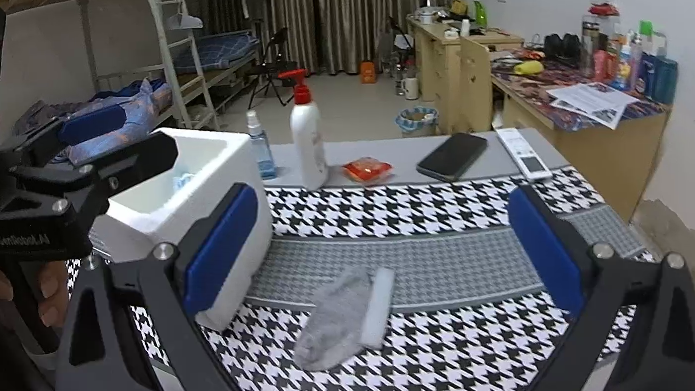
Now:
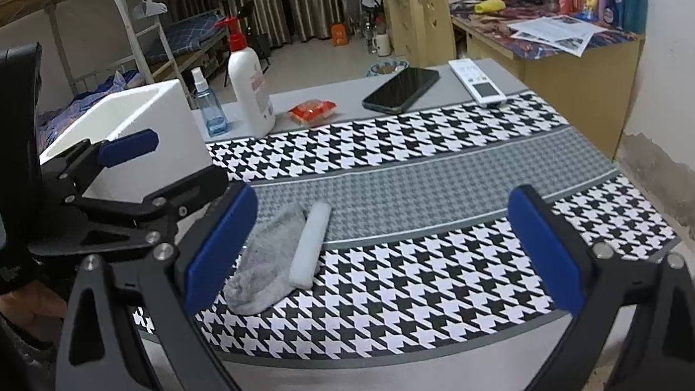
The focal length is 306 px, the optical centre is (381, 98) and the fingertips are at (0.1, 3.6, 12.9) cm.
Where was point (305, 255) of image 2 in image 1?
[374, 318]
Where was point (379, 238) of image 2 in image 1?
[441, 305]
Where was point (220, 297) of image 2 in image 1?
[283, 351]
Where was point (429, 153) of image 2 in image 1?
[483, 226]
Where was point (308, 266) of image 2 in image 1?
[377, 329]
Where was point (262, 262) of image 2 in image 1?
[329, 323]
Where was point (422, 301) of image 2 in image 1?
[480, 360]
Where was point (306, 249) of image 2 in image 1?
[375, 314]
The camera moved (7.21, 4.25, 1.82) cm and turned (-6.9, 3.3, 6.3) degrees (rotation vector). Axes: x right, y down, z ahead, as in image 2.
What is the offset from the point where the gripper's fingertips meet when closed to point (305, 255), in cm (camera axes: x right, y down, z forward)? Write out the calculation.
Same point in image 1: (374, 318)
Lens distortion: too large to triangulate
Estimated depth ~ 25.0 cm
Right of the camera ~ -7.0 cm
Down from the camera ~ 14.5 cm
From the fingertips = (right, down, depth) - fingertips = (-7.0, 14.5, 25.0) - (0.1, 3.6, 12.9) = (-7.1, 10.9, 12.1) cm
Between the fingers? no
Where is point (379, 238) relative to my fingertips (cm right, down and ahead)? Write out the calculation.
Same point in image 1: (441, 305)
Lens distortion: too large to triangulate
Estimated depth ~ 27.9 cm
Right of the camera ~ -0.2 cm
Down from the camera ~ 13.8 cm
From the fingertips = (right, down, depth) - fingertips = (-0.2, 13.8, 27.9) - (0.1, 3.6, 12.9) = (-0.3, 10.2, 15.0) cm
Between the fingers? no
